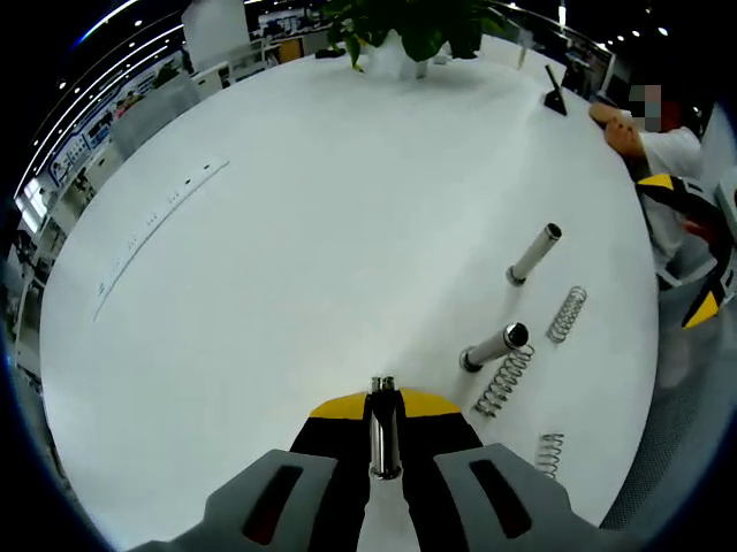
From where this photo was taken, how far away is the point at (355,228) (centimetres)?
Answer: Its depth is about 19.2 centimetres.
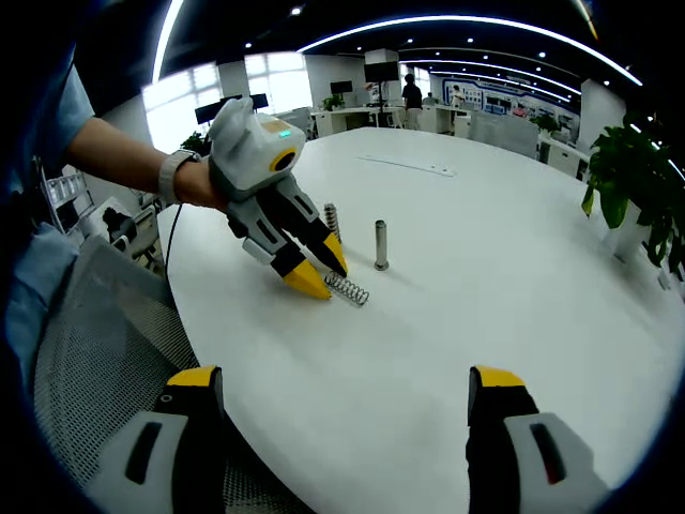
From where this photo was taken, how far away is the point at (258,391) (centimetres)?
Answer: Its depth is about 16.4 centimetres.
